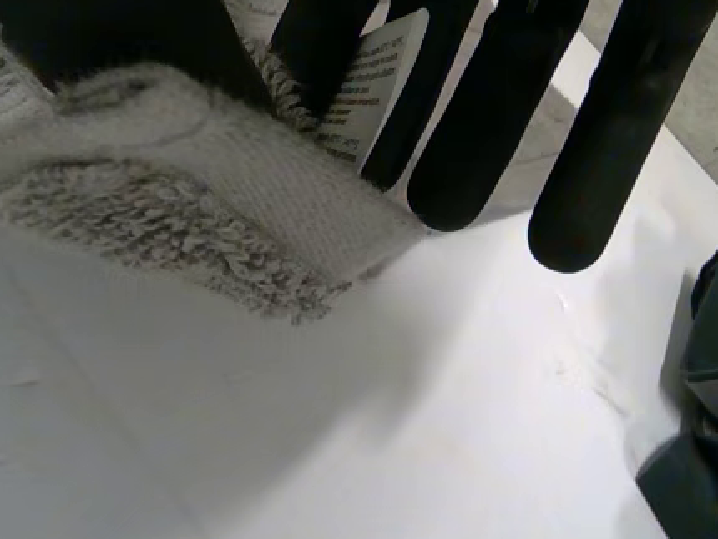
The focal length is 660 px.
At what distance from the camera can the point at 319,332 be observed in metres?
0.175

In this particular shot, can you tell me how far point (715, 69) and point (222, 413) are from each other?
53.3 centimetres

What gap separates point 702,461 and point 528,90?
0.175 metres

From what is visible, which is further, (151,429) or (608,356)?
(608,356)

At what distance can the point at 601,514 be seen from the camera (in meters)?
0.204

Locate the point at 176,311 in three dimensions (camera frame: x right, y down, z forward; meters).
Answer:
(-0.042, 0.010, 0.152)

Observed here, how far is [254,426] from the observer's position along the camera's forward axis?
0.486 feet

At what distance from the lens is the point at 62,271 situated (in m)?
0.141

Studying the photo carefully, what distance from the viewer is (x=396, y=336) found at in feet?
0.630

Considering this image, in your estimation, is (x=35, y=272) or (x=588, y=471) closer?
(x=35, y=272)

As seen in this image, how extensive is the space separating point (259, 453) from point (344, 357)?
39mm

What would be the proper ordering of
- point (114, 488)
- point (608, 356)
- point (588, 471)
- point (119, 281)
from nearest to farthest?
point (114, 488), point (119, 281), point (588, 471), point (608, 356)

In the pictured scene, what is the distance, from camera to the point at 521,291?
0.811ft

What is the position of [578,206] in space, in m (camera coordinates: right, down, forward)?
(0.039, -0.011, 0.115)

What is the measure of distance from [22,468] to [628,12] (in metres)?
0.130

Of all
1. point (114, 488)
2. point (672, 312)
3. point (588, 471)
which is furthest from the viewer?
point (672, 312)

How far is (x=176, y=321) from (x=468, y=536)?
9.1cm

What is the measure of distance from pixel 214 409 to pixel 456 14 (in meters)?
0.097

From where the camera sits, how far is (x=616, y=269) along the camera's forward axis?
12.21 inches

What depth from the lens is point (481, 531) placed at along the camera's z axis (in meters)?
0.171

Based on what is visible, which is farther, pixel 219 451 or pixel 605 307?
pixel 605 307

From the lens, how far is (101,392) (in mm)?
131

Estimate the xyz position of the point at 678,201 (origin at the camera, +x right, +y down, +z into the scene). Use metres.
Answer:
(0.215, -0.046, 0.438)
